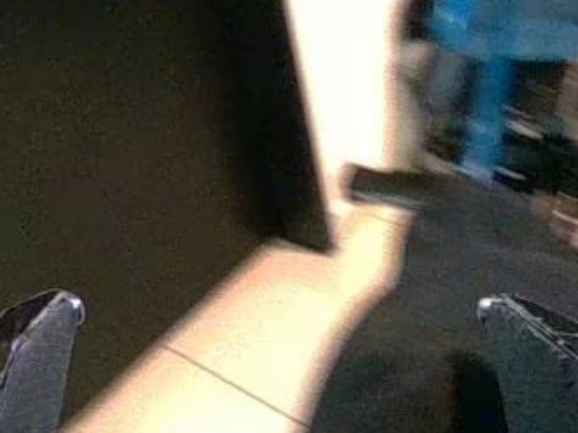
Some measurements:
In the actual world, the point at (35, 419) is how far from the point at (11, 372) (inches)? 0.4in
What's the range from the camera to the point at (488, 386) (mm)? 120mm
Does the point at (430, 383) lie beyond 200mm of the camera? no
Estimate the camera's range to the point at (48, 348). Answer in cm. 9.3cm
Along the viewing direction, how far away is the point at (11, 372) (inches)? 3.2in
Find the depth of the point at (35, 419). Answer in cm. 8.7cm
